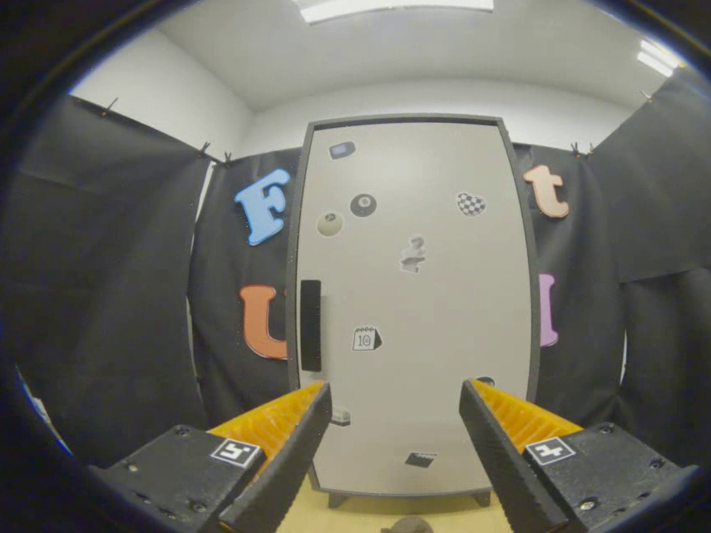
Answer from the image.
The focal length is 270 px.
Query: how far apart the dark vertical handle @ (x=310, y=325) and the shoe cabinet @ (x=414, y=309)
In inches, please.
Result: 6.1 in.
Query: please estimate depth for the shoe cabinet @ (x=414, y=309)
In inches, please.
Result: 14.8 in.
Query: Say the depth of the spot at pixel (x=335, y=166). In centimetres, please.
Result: 45.6 cm.
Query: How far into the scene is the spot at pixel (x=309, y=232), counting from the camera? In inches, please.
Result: 17.3 in.
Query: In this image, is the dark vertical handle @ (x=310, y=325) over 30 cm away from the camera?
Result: Yes.
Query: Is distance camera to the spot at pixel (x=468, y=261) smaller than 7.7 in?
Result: No.
